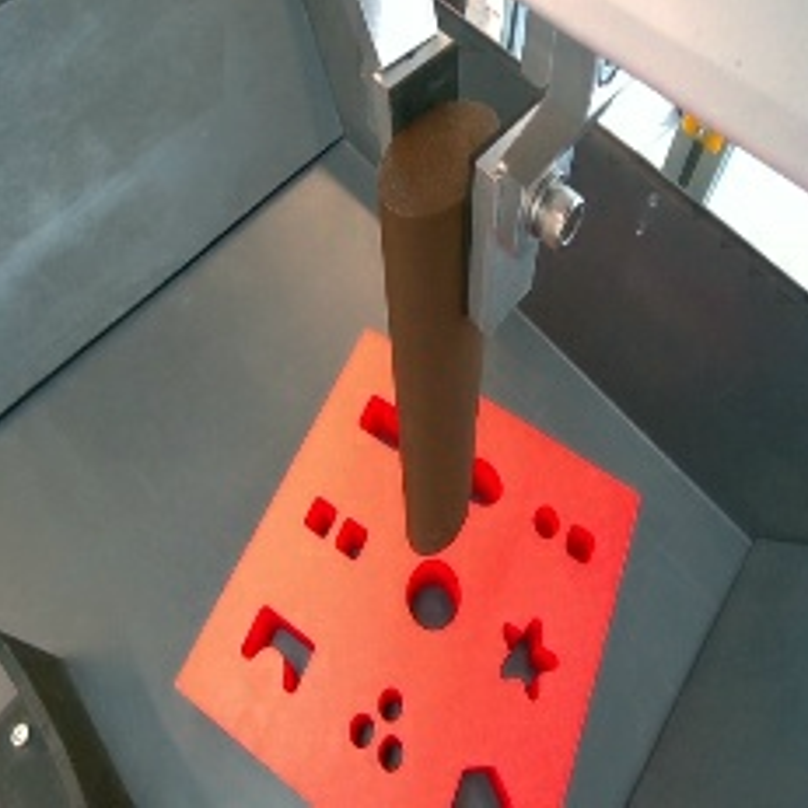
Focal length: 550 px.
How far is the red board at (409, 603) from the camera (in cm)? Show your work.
Actual span ≈ 22.9 cm
Opposite edges: (263, 525), (589, 700)
Span in pixels = √((589 - 263)² + (700 - 525)²) = 370 px
Distance = focal length × actual span / span in pixels = 550 × 22.9 / 370 = 34.0 cm
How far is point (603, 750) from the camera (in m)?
0.370
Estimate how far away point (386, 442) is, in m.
0.455
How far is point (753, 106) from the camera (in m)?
0.065
